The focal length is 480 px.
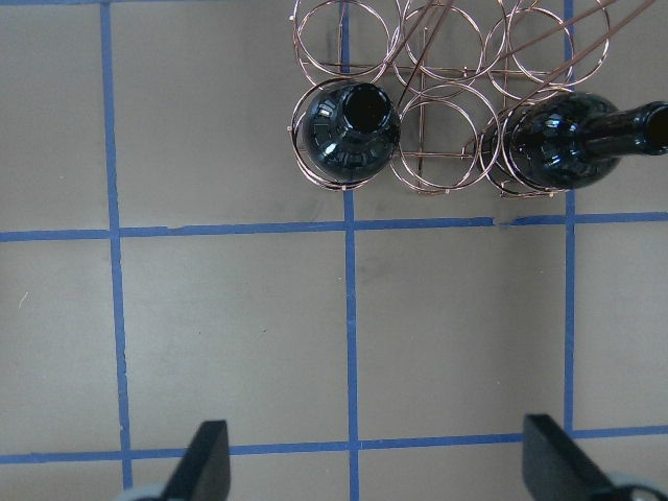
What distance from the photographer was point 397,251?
1.691 feet

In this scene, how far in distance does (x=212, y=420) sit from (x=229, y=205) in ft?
0.761

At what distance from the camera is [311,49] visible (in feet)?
1.632

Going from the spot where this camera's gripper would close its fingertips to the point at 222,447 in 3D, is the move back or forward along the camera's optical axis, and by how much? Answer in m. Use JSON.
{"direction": "back", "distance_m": 0.023}

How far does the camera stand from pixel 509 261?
52.1cm

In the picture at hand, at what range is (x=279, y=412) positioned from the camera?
1.713 ft

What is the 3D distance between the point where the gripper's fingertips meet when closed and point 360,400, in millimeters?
380

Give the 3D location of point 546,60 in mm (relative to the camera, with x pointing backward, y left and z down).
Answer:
(-509, -218, -198)

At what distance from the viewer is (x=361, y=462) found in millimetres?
529

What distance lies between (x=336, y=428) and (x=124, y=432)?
8.96 inches

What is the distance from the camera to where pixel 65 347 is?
0.508m

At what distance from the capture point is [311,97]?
49.8cm

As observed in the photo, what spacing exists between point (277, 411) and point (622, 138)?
0.413 m

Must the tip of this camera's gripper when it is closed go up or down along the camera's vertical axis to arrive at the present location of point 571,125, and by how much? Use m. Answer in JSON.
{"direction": "up", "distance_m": 0.145}

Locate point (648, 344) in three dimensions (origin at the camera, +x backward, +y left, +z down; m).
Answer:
(-0.534, -0.343, 0.109)

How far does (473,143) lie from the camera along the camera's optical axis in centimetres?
50.8

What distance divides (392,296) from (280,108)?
232mm

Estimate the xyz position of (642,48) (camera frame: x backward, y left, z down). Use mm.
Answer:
(-512, -323, -213)

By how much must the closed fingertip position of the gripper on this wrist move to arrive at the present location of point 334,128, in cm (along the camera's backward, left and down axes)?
(-15.4, 1.5, -13.7)

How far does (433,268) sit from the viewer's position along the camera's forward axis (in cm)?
51.8

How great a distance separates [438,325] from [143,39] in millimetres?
428

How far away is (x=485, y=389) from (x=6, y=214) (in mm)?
541
